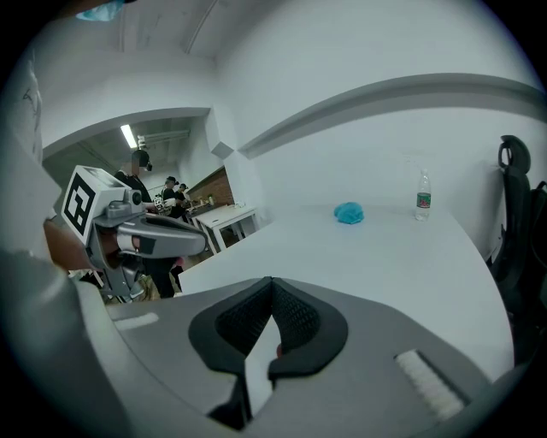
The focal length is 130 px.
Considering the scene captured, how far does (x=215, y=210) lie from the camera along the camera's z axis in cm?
190.1

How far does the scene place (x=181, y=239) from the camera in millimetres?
131

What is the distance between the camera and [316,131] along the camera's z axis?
2.887ft

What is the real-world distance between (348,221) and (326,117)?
0.782m

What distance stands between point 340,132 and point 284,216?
2.416 feet

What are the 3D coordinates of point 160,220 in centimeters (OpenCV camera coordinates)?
(-16.0, 0.5, 14.7)

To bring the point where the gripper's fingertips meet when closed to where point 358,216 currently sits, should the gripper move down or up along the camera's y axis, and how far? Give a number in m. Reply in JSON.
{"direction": "up", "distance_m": 0.052}

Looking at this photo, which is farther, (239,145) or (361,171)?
(239,145)

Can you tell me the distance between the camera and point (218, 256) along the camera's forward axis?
567 mm

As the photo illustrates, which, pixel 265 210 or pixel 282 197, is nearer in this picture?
pixel 282 197

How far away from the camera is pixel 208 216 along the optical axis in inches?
61.15

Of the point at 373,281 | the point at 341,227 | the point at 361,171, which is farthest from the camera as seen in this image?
the point at 361,171

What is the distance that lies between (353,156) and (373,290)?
2.832ft

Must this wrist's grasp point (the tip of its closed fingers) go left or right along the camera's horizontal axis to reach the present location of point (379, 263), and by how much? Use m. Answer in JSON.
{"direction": "right", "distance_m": 0.308}

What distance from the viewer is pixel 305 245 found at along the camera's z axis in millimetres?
506

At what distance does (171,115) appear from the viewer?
3.375 feet

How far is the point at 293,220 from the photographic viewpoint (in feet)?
2.628

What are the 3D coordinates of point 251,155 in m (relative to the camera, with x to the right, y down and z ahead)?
(-0.279, -0.758, 1.496)

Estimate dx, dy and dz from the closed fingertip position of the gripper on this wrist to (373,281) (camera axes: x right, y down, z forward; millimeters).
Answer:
(256, 110, 150)

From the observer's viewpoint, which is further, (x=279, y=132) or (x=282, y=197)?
(x=282, y=197)

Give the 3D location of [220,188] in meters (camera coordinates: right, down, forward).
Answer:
(-1.160, -0.601, 2.617)

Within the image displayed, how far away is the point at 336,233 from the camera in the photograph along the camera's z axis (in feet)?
1.745

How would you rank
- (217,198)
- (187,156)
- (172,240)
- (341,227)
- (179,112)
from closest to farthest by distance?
(172,240)
(341,227)
(179,112)
(217,198)
(187,156)

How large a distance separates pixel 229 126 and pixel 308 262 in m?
1.698

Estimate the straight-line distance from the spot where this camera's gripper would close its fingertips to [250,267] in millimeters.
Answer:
376

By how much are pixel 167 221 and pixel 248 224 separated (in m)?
1.732

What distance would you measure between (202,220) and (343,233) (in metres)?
1.467
